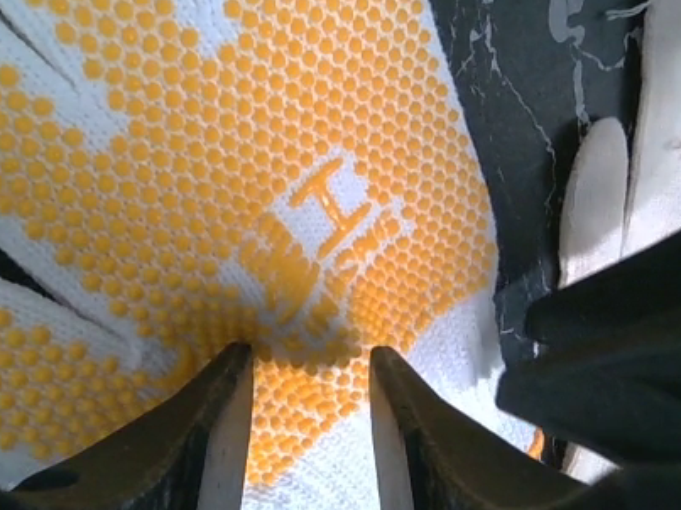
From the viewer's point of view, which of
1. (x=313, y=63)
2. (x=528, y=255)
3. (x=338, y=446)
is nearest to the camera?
(x=313, y=63)

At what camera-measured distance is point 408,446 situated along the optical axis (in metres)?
0.088

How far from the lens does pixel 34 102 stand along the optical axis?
0.377ft

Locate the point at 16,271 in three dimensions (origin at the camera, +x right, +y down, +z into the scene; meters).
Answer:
(-0.062, 0.003, 0.123)

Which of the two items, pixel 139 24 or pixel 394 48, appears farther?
pixel 394 48

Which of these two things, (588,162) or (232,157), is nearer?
(232,157)

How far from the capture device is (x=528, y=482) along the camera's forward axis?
7.4cm

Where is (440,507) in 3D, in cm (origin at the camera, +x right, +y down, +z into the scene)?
(0.9, 2.4, 6.3)

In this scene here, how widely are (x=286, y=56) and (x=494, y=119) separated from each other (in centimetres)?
7.8

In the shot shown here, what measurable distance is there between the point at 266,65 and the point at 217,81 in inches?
0.45

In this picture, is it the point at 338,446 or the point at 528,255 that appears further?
the point at 528,255

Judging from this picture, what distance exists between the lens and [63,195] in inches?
4.74

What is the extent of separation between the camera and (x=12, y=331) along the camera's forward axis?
0.390ft

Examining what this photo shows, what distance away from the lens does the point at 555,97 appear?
0.206 m

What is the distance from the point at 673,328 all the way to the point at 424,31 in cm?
8.6

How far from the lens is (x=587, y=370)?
15.5 cm

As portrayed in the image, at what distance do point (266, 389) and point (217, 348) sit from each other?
0.017 m

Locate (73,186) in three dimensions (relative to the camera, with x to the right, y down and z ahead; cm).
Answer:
(-4.9, -1.3, 12.1)

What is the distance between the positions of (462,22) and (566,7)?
42 mm

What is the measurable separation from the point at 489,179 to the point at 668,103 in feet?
0.274

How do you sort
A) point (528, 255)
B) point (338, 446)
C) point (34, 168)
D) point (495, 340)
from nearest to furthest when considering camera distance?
point (34, 168), point (338, 446), point (495, 340), point (528, 255)

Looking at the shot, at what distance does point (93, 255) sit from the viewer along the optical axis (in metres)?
0.126

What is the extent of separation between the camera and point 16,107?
113 mm
